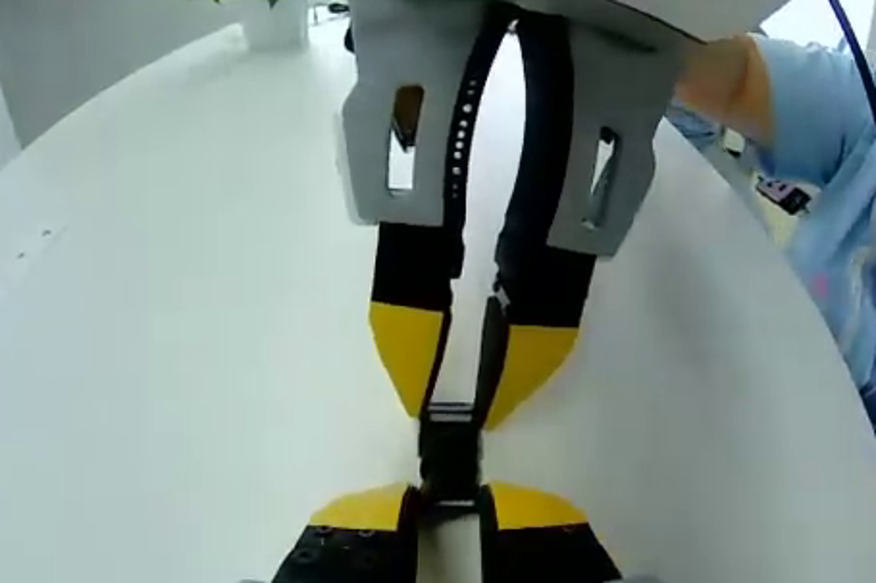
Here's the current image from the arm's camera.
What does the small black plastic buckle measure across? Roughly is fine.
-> 2 cm
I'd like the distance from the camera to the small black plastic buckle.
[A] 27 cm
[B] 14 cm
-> B
